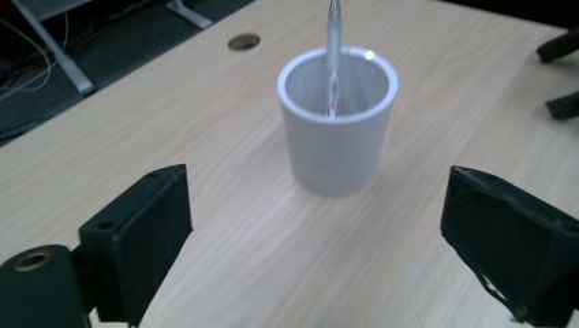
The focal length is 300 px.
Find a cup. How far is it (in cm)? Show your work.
Pixel: (337, 137)
Edge pixels: (284, 121), (387, 121)
Size in the image = 387 - 284 = 103 px
Actual size ≈ 7.3 cm
Depth = focal length * actual size / size in the image = 300 * 7.3 / 103 = 21.3 cm
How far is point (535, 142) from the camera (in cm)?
28.0
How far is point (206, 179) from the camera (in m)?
0.294
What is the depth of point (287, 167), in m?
0.292
